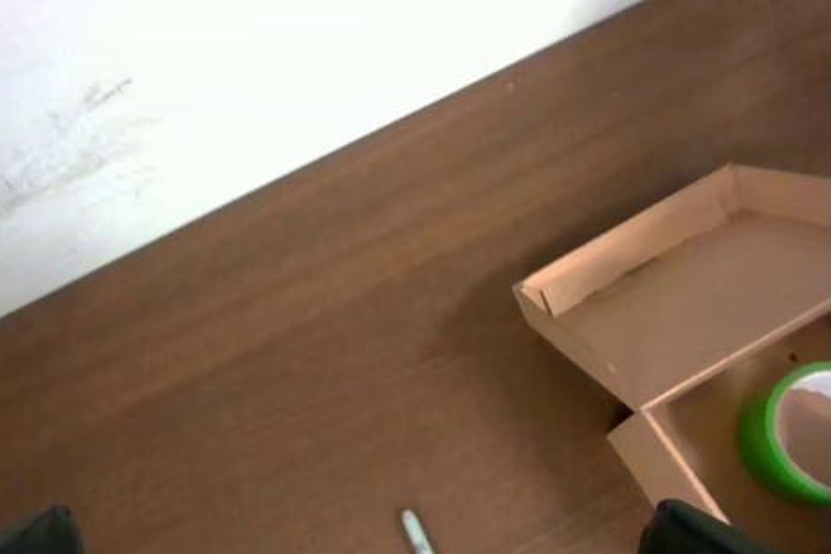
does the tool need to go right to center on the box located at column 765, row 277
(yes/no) Yes
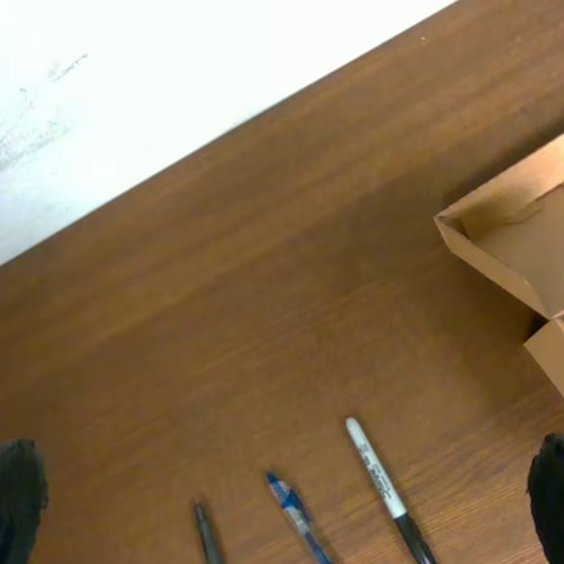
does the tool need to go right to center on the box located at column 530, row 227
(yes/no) Yes
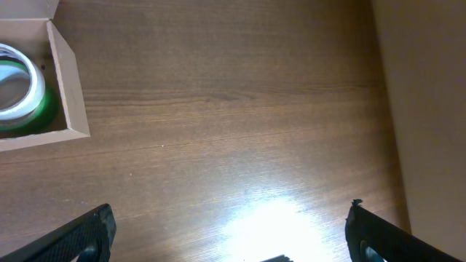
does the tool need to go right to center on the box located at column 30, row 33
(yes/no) No
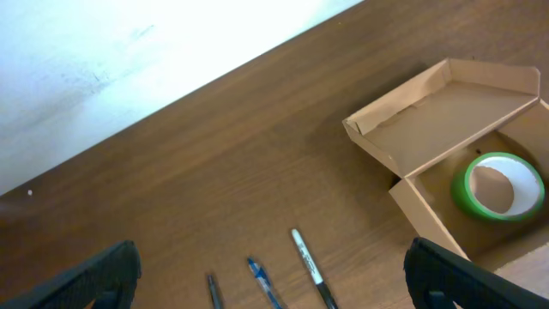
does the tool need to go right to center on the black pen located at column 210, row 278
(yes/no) No
